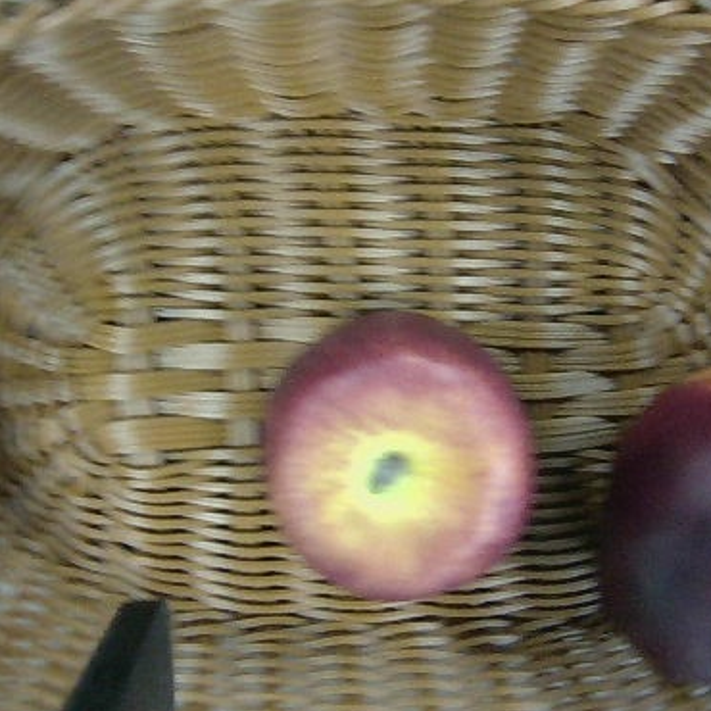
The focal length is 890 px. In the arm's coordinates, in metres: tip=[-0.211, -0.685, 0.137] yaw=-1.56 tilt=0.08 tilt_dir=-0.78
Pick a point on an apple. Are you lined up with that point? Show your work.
Apple: at (398, 444)
Where the gripper would land: (403, 506)
Error right in the picture ≈ -0.001 m
Error up in the picture ≈ 0.016 m
Picture right, in the arm's axes = (cos(yaw), sin(yaw)) = (cos(-1.56), sin(-1.56)) = (0.011, -1.000)
Picture up, in the arm's axes = (-sin(yaw), cos(yaw)) = (1.000, 0.011)
Move = error right × picture right + error up × picture up = -0.001 × (0.011, -1.000) + 0.016 × (1.000, 0.011) = (0.016, 0.001) m
Target = tip + move = (-0.211, -0.685) + (0.016, 0.001) = (-0.195, -0.684) m
Length of the move = √(0.016² + 0.001²) = 0.016 m
Lined up (within 0.02 m)? 0.016 < 0.02, so yes
